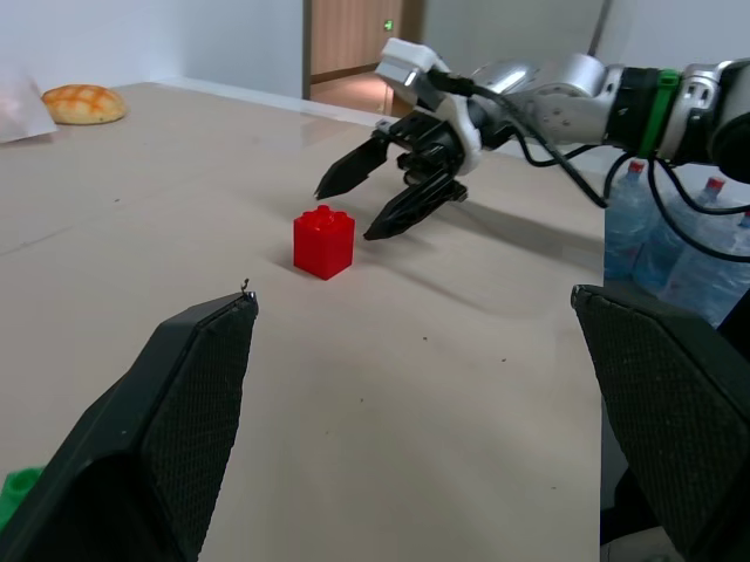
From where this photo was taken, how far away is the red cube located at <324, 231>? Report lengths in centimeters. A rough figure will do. about 31 centimeters
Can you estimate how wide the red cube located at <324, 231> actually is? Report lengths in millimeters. about 40 millimeters
